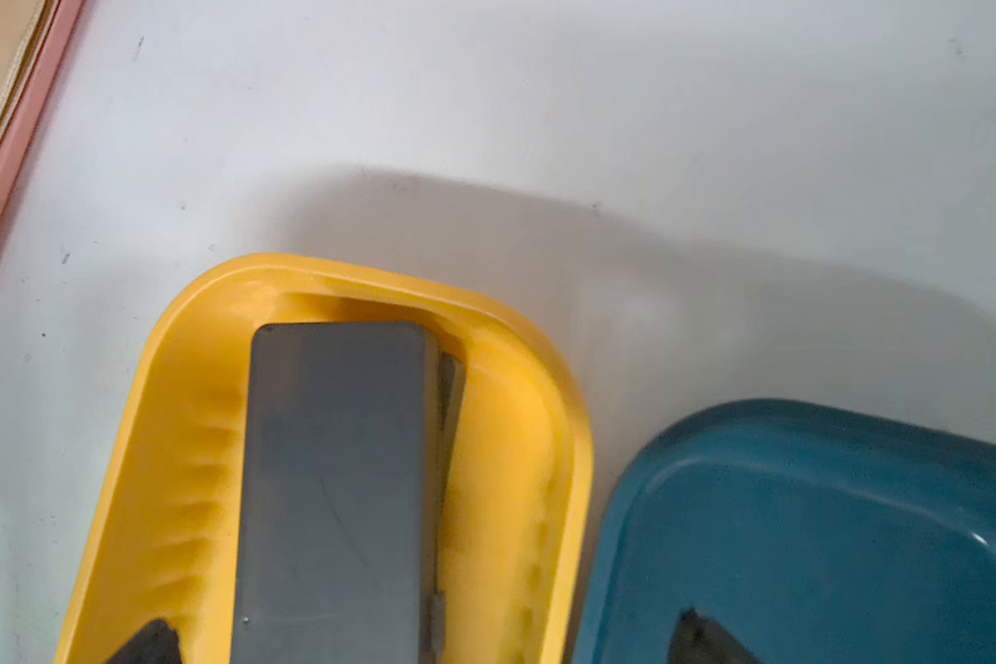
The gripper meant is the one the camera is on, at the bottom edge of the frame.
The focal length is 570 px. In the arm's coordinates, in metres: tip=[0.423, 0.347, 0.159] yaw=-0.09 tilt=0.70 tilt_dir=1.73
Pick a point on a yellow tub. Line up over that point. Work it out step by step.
Yellow tub: at (162, 546)
Where the gripper would land: (495, 538)
Gap right in the image ≈ -0.130 m
Gap up in the image ≈ -0.005 m
Image right, in the arm's axes = (cos(yaw), sin(yaw)) = (cos(-0.09), sin(-0.09)) = (0.996, -0.090)
Image up, in the arm's axes = (-sin(yaw), cos(yaw)) = (0.090, 0.996)
Move = gap right × image right + gap up × image up = -0.130 × (0.996, -0.090) + (-0.005) × (0.090, 0.996) = (-0.130, 0.007) m
New position = tip + move = (0.423, 0.347) + (-0.130, 0.007) = (0.293, 0.354) m
Distance to move = √((-0.130)² + 0.007²) = 0.130 m
Lined up before moving (within 0.02 m)? 0.130 ≥ 0.02, so no
